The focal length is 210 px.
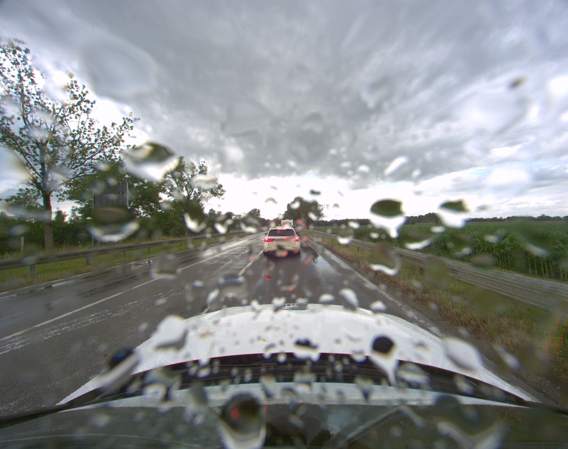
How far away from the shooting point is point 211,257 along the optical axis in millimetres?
10511

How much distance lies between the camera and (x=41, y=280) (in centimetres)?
671

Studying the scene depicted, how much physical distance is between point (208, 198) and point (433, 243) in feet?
88.3

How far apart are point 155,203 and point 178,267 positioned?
1122 inches

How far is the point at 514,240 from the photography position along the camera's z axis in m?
10.7

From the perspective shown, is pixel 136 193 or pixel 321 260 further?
pixel 136 193

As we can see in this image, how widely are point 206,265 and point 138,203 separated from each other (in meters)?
27.7

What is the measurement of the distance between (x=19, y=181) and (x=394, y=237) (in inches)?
1096

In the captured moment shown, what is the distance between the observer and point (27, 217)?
2346 cm

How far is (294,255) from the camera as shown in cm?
983

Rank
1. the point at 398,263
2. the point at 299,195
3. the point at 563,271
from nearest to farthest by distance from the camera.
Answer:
the point at 398,263 → the point at 563,271 → the point at 299,195

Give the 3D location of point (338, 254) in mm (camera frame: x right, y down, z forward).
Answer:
(2475, 1522, 10365)

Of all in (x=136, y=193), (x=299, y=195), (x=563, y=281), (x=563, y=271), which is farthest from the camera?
(x=299, y=195)

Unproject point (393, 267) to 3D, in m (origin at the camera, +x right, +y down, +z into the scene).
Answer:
(3.21, 1.32, 6.46)

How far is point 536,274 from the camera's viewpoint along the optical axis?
28.2 feet

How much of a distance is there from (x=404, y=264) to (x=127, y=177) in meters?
41.1

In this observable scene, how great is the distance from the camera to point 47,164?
12116 millimetres

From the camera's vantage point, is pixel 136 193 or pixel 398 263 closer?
pixel 398 263

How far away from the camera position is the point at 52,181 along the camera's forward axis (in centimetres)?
1299

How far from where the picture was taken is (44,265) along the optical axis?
9.11 m

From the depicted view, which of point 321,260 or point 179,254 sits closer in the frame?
point 321,260

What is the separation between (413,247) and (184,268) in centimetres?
1706

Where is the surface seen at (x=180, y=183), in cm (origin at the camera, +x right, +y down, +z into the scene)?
(-1351, -498, 2670)
